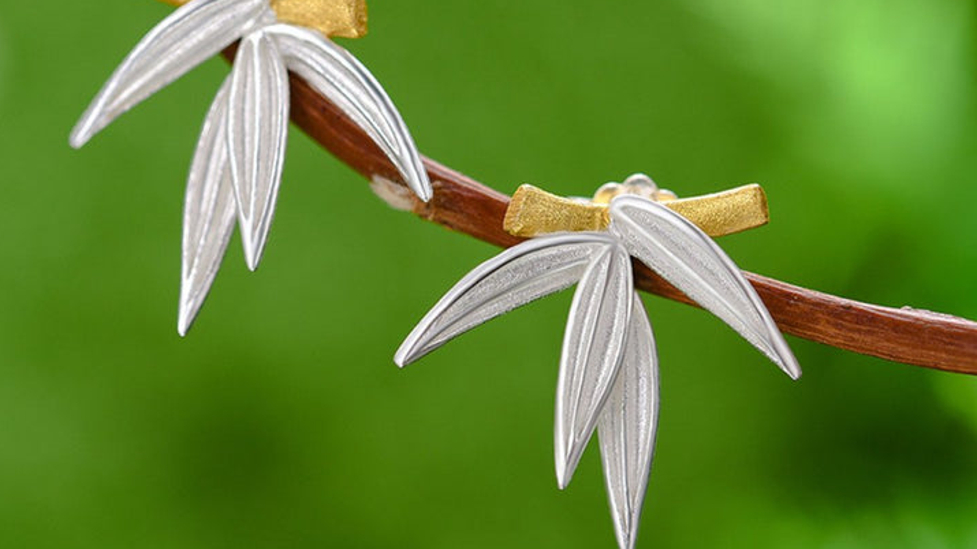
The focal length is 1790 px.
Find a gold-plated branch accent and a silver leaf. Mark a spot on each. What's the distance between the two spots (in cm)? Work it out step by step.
Gold-plated branch accent: at (596, 212), depth: about 11.6 cm
Silver leaf: at (630, 428), depth: about 11.7 cm
Difference across the image: about 1.4 cm
Depth difference = 11.7 - 11.6 = 0.1 cm
Distance = sqrt(difference across the image^2 + depth difference^2) = sqrt(1.4^2 + 0.1^2) = 1.4 cm
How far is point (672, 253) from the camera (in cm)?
11.3
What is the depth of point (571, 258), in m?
0.114
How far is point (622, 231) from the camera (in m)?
0.114
